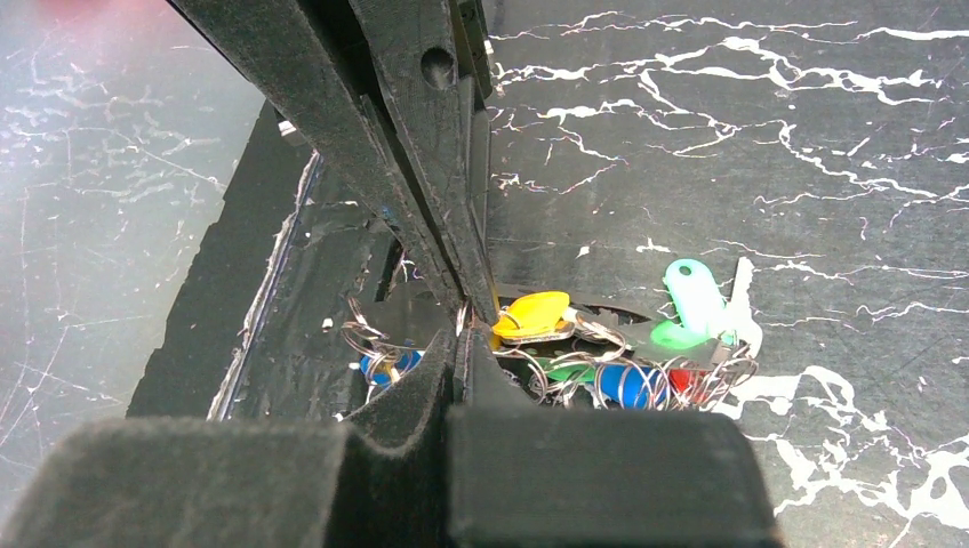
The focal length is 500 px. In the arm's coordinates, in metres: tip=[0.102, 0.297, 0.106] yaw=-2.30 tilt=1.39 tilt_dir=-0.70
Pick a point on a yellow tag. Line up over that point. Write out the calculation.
Yellow tag: pixel (533, 314)
Spot straight below the gripper: (493, 413)
Gap right in the image ≈ 0.022 m
Gap up in the image ≈ 0.018 m
Image right, in the arm's axes = (cos(yaw), sin(yaw)) = (cos(-2.30), sin(-2.30)) = (-0.666, -0.746)
Image up, in the arm's axes = (-sin(yaw), cos(yaw)) = (0.746, -0.666)
Move = gap right × image right + gap up × image up = 0.022 × (-0.666, -0.746) + 0.018 × (0.746, -0.666) = (-0.001, -0.028) m
Target = tip + move = (0.102, 0.297) + (-0.001, -0.028) = (0.101, 0.269) m
Distance to move = √((-0.001)² + (-0.028)²) = 0.028 m
Already lined up (within 0.02 m)? 0.028 ≥ 0.02, so no
